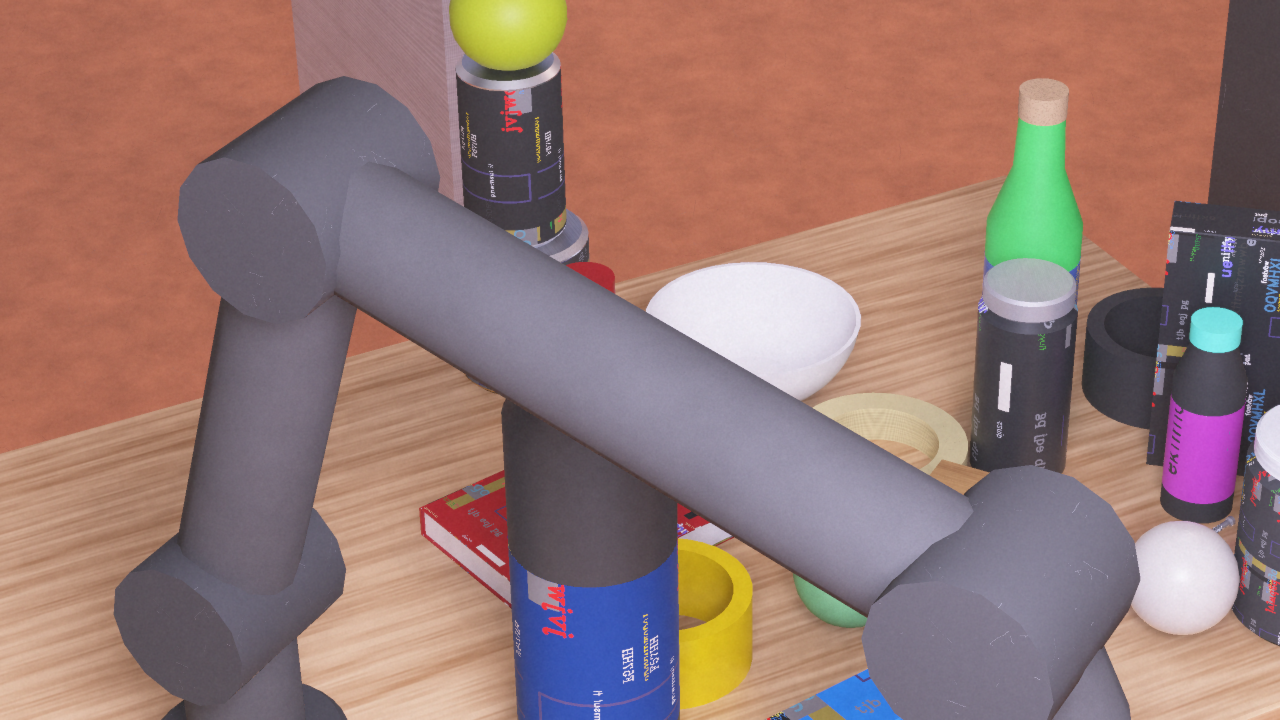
Between the can at (513, 147) and the ball at (1184, 578), the distance is 0.49 m.
Straight-line distance, the bottle at (588, 576) to the spot at (866, 63): 2.74 m.
The z-distance from the camera to the ball at (1184, 578) is 1.55 m.
For the bottle at (588, 576) versus the spot at (1197, 249), the deeper object is the spot at (1197, 249).
In camera coordinates, the can at (513, 147) has a depth of 1.72 m.
Of the spot at (457, 173) and the spot at (1119, 355), the shallower in depth is the spot at (1119, 355).
The spot at (21, 540) lies at a distance from the spot at (1119, 355) of about 0.70 m.
Comparing the spot at (631, 562) with the spot at (19, 358), the nearer to the camera is the spot at (631, 562).
